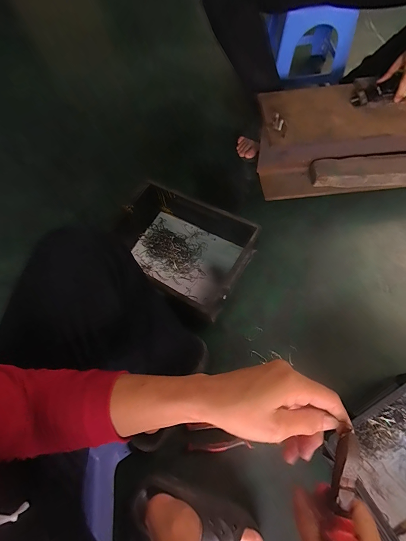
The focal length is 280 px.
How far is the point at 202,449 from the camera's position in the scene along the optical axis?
54.9cm

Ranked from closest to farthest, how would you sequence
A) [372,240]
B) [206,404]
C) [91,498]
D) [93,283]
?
1. [206,404]
2. [93,283]
3. [91,498]
4. [372,240]

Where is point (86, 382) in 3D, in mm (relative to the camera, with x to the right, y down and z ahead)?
(-116, 112, 276)

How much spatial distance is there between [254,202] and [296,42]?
1.843 ft

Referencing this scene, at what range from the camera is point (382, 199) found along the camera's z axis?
0.800 meters

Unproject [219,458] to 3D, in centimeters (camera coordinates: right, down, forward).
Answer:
(3.3, 37.5, 55.0)

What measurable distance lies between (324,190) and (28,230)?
2.967ft

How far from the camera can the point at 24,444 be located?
26.0 cm

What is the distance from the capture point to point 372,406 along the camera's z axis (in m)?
0.492

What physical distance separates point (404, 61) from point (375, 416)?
2.621ft

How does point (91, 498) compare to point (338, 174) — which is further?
point (338, 174)

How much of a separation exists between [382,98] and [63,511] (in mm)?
1015

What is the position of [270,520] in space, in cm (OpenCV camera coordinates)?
(12.7, 47.0, 51.7)

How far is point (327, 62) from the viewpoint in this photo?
1084mm

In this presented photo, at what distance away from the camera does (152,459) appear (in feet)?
1.747

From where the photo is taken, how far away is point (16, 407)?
0.819ft

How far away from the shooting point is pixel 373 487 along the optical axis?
528 millimetres

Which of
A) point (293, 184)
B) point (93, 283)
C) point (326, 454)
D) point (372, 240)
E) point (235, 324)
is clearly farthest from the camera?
point (293, 184)

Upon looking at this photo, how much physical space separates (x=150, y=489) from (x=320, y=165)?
34.97 inches

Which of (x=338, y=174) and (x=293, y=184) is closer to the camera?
(x=338, y=174)

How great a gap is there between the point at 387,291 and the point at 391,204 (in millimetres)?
269

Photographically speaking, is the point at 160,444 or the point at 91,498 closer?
the point at 91,498

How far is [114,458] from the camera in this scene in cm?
49.4
